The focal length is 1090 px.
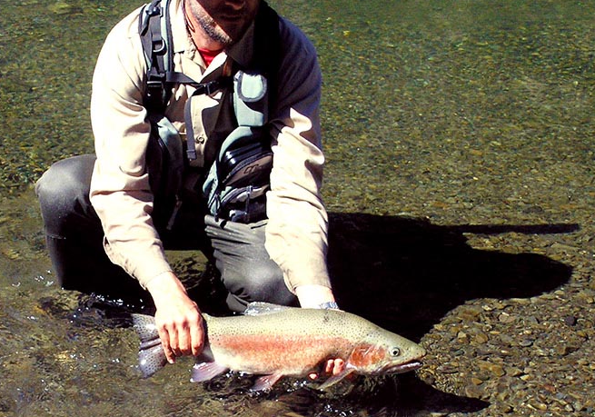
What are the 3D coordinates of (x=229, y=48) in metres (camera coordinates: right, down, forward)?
(-0.23, -0.53, 3.62)

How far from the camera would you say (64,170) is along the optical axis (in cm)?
391

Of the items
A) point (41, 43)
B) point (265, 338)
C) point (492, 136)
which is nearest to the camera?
point (265, 338)

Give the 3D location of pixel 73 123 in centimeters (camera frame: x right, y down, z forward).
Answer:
(-118, -45, 574)

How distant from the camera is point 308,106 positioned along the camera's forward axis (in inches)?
149

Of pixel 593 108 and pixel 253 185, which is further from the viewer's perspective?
pixel 593 108

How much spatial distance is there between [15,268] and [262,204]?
1175mm

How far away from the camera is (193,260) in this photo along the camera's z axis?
459 centimetres

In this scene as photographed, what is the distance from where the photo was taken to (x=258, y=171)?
3.86 metres

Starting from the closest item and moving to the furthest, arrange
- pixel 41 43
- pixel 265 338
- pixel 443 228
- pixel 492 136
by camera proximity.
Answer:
pixel 265 338
pixel 443 228
pixel 492 136
pixel 41 43

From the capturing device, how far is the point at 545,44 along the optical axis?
23.0 ft

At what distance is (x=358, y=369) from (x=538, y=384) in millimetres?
786

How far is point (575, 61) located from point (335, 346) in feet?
13.1

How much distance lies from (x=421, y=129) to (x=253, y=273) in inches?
91.0

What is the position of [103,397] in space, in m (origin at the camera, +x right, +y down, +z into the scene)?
(-0.66, 0.64, 3.71)

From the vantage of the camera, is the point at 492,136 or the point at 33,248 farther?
the point at 492,136

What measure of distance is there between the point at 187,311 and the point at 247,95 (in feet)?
2.58

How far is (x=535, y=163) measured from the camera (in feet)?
18.0

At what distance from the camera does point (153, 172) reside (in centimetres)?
380

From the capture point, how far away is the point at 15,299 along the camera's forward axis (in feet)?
13.9

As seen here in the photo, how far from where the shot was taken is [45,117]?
5.79m

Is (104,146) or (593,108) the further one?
(593,108)

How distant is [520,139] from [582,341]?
1.88 metres
